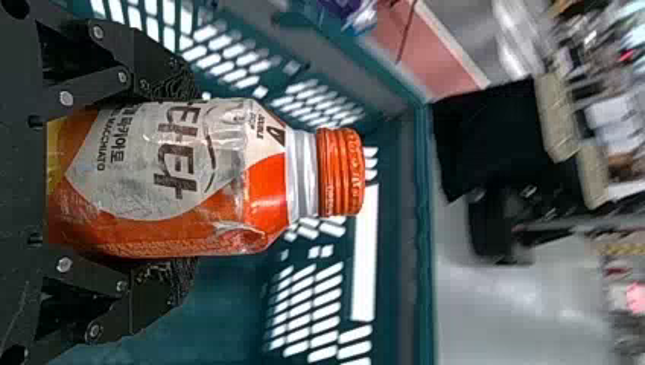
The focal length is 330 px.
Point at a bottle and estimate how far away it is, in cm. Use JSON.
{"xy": [184, 178], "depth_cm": 12.1}
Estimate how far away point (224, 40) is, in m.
0.274
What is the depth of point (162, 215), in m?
0.122
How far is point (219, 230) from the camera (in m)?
0.123
